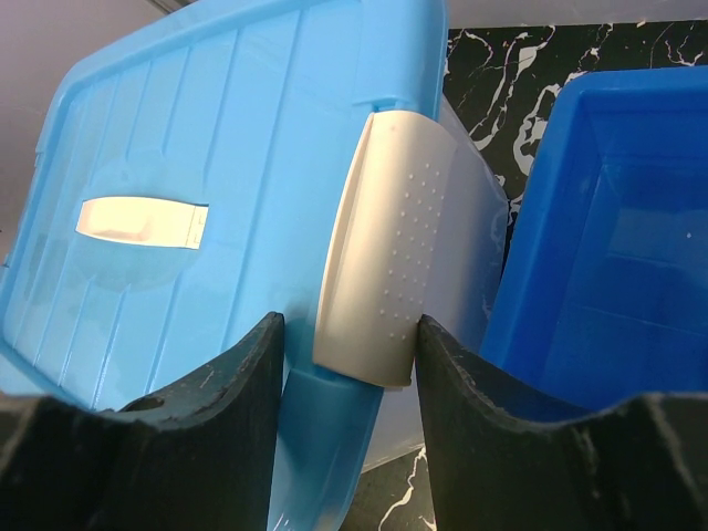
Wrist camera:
Estimate the camera's range to pixel (84, 52). I need it in cm.
Answer: 44.3 cm
Tell me how much more distant pixel (582, 56) is than pixel (133, 481). I need it in cm.
Answer: 24.2 cm
What's the camera depth reading for pixel (672, 86) (cm)?
Answer: 18.3 cm
Depth to pixel (10, 224), please. I need it in cm.
Answer: 44.2 cm
Can you tell how far pixel (84, 129) is from the camera (cm)?
Answer: 28.7 cm
How much distance separates the camera from pixel (118, 259) (cm)?
Answer: 22.0 cm
